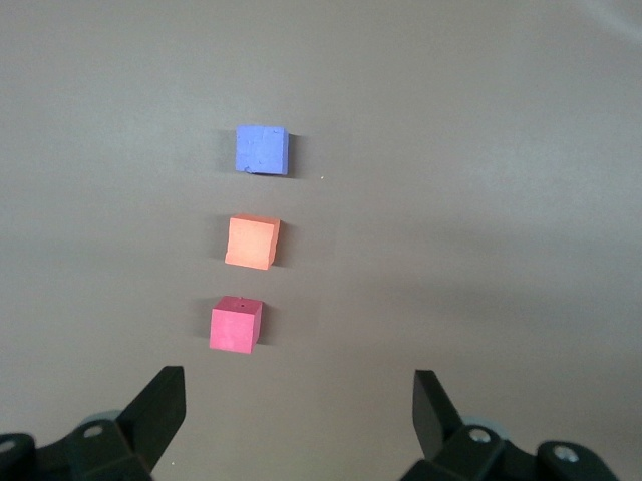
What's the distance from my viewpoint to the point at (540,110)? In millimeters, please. 538mm
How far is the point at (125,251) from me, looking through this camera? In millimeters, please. 585mm
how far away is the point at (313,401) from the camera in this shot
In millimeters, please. 618mm
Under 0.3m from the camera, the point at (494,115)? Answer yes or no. no
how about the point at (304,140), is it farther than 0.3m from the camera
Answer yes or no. yes
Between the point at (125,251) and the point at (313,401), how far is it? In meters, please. 0.373m
